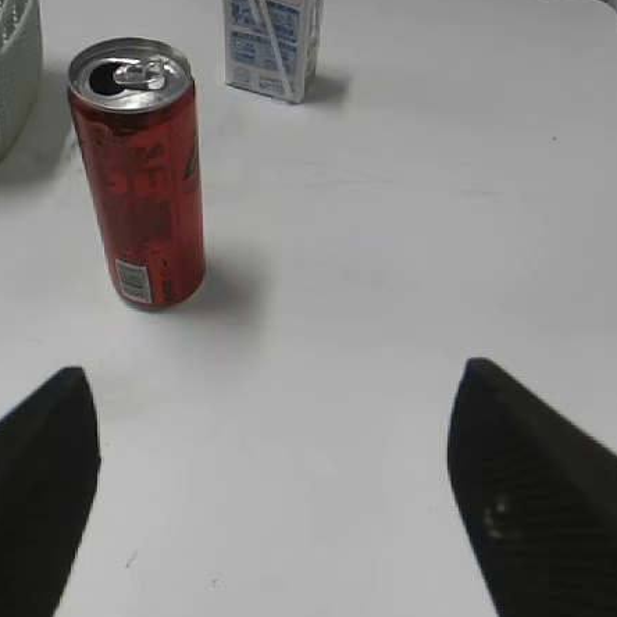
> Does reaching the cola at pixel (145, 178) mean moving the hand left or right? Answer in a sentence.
For alignment with the cola at pixel (145, 178), the direction of travel is left.
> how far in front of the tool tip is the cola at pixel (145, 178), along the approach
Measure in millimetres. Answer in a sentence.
Moving straight along its axis, the tool tip reaches the level of the cola at pixel (145, 178) after 199 millimetres.
